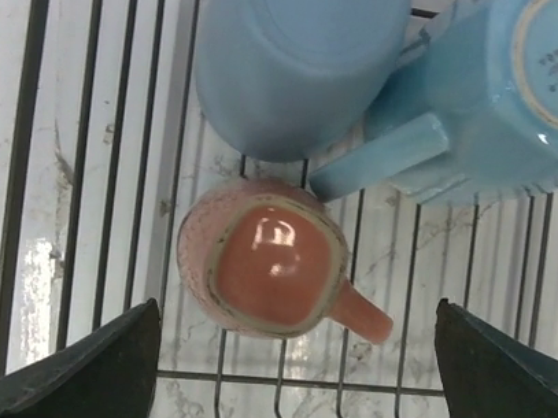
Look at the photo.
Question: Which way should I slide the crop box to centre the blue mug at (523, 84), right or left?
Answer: right

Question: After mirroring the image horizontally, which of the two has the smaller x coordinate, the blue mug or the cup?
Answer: the blue mug

